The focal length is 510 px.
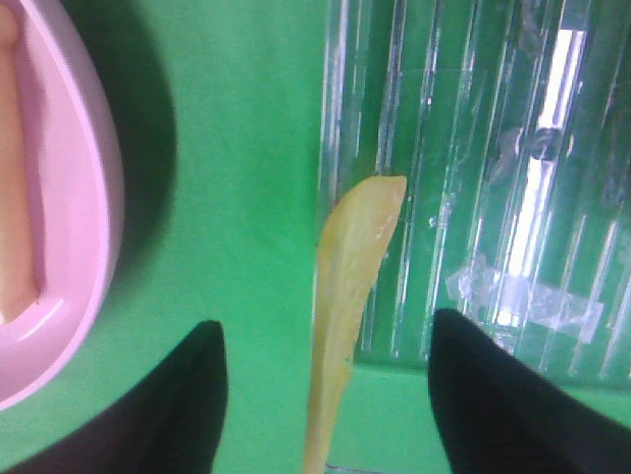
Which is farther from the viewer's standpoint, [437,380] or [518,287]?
[518,287]

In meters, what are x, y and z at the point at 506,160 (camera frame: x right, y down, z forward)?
(0.062, -0.025, 0.166)

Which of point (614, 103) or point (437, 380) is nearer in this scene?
point (437, 380)

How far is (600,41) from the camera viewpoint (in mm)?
149

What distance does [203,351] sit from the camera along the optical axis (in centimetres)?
10.1

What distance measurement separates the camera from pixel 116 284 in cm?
20.3

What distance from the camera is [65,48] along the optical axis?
134 mm

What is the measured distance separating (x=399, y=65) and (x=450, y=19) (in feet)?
0.064

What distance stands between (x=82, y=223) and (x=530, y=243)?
0.160 metres

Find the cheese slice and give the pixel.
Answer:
(350, 270)

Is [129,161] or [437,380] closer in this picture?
[437,380]

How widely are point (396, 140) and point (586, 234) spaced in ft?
0.234

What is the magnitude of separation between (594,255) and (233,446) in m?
0.169

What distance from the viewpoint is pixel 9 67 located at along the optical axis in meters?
0.160

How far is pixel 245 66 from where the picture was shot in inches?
6.51

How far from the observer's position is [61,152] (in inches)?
7.06

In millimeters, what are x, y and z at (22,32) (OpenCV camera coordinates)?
(-92, -65, 161)

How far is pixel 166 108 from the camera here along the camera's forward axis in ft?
0.567
